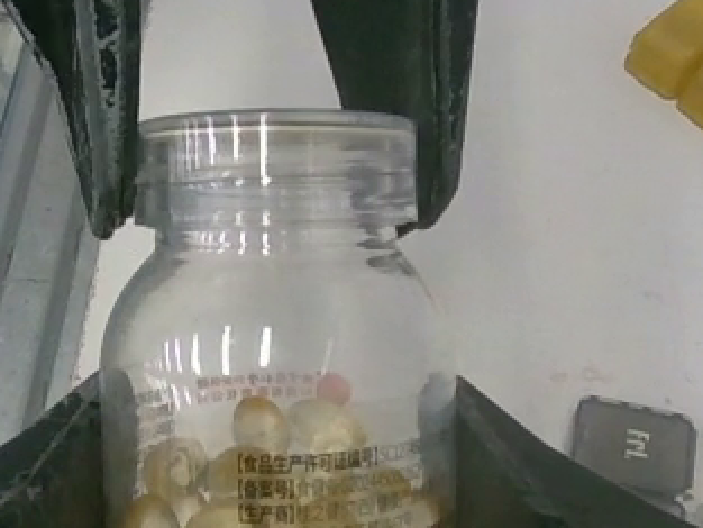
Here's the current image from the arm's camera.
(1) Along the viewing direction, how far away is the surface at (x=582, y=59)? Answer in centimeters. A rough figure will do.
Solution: About 40 cm.
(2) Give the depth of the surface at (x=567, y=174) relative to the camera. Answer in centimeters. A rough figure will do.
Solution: Roughly 38 cm from the viewpoint.
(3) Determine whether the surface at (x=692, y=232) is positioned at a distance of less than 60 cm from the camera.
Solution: Yes
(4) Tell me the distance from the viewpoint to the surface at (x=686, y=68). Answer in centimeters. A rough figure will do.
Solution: It's about 38 cm away.
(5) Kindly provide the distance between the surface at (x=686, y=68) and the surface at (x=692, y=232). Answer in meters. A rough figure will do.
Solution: Around 0.07 m, point to point.
